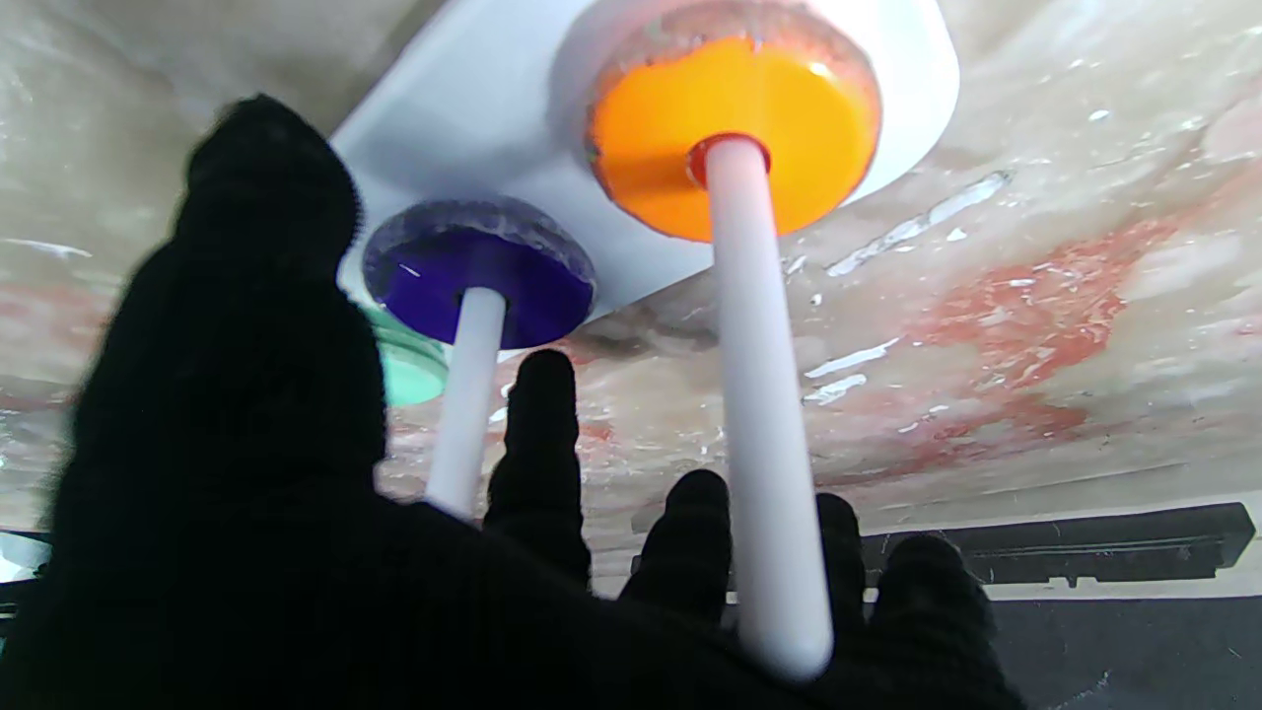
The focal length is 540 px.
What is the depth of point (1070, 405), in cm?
28.4
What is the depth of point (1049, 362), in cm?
23.4
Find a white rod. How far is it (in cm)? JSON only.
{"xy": [782, 583], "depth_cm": 6.3}
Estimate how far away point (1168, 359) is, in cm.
23.5
